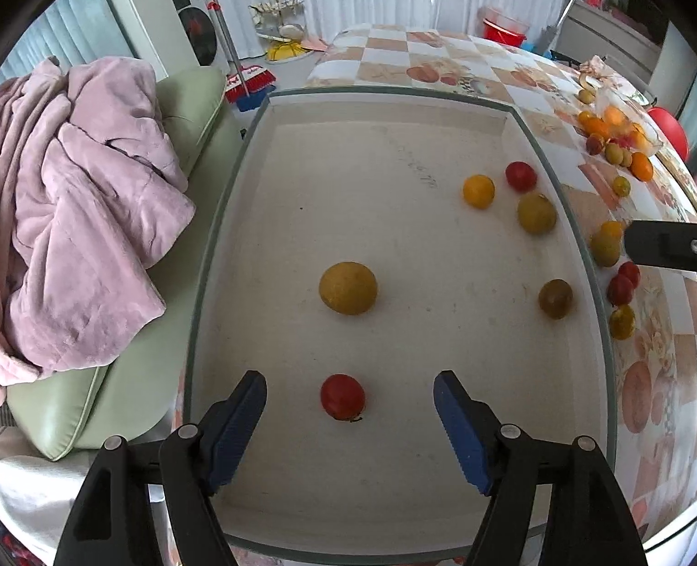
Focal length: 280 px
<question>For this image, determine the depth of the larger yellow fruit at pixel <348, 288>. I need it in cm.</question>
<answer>12.6 centimetres</answer>
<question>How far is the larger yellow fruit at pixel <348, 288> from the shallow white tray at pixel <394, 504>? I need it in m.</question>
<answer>0.109 metres</answer>
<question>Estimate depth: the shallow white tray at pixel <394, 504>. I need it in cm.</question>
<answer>10.4 centimetres</answer>
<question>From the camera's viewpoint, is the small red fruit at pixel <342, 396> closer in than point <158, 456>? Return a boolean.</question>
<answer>False</answer>
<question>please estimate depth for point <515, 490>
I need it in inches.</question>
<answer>1.7 inches</answer>
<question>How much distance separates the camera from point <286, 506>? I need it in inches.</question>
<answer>4.2 inches</answer>
